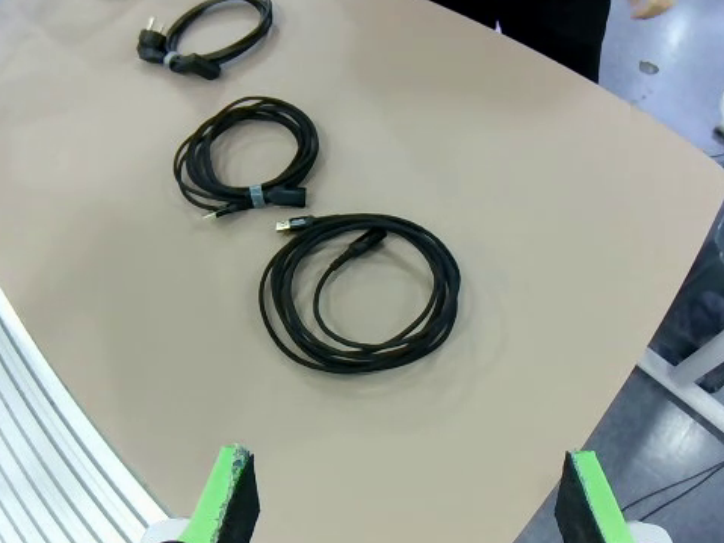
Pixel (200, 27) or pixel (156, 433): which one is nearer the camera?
pixel (156, 433)

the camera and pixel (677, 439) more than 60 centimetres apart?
yes

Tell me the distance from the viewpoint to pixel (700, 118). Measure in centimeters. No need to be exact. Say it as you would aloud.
one hundred fifty-seven centimetres

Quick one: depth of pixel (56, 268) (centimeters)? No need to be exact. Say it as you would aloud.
fifty-one centimetres

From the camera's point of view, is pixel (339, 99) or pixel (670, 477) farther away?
pixel (670, 477)

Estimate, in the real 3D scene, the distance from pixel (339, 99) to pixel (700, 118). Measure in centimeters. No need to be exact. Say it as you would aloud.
one hundred fifty-seven centimetres

